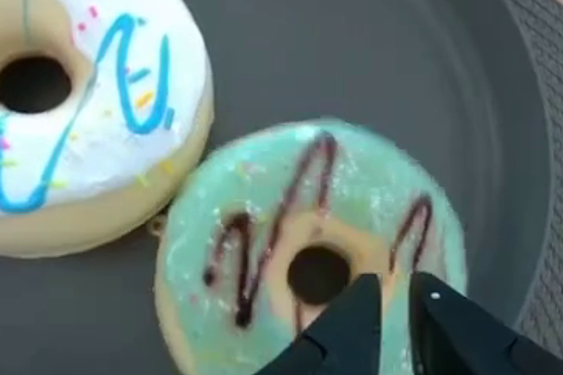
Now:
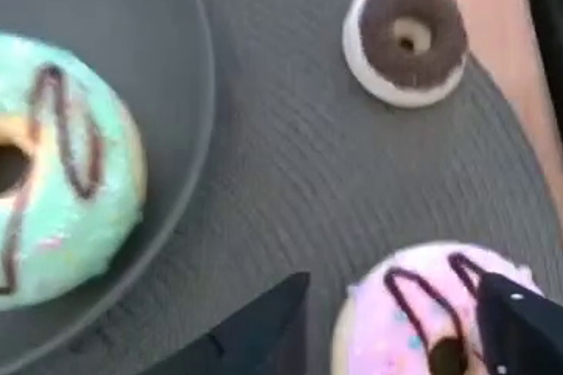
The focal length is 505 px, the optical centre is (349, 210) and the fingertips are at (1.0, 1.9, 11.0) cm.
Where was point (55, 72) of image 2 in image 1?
[428, 204]
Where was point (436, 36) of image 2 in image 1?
out of view
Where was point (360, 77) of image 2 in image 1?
out of view
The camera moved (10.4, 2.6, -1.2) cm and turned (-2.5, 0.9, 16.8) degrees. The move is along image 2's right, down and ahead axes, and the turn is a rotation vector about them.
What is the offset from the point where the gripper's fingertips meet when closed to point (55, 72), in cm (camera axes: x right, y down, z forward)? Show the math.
In image 1: (428, 204)
Lens distortion: small
Corrected for the turn = (428, 204) rotated by (2.5, -0.9, -16.8) degrees = (412, 161)
Disparity in x = 412 − 55 = 357 px
Pixels from centre = 412 − 349 = 63 px
Depth = (focal length × move right − pixels from centre × move ahead) / disparity = (505 × 10.4 − 63 × (-1.2)) / 357 = (5252 − (-75.6)) / 357 = 5327.6 / 357 = 14.9 cm
Right of the camera = (x − centre x) × depth / focal length = (55 − 349) × 14.9 / 505 = -8.7 cm
Down from the camera = (y − centre y) × depth / focal length = (72 − 210) × 14.9 / 505 = -4.1 cm
From the fingertips = (right, down, depth) − fingertips = (-8.7, -4.1, 14.9) − (1.0, 1.9, 11.0) = (-9.7, -6.0, 3.9) cm
Between the fingers? no
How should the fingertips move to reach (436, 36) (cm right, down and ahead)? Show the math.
In image 1: out of view, so can't triangulate
Depth by eye ≈ 18.9 cm
Right of the camera = (x − centre x) × depth / focal length = (436 − 349) × 18.9 / 505 = 3.3 cm
Down from the camera = (y − centre y) × depth / focal length = (36 − 210) × 18.9 / 505 = -6.5 cm
From the fingertips = (right, down, depth) − fingertips = (3.3, -6.5, 18.9) − (1.0, 1.9, 11.0) = (2.3, -8.4, 7.9) cm
Between the fingers? no
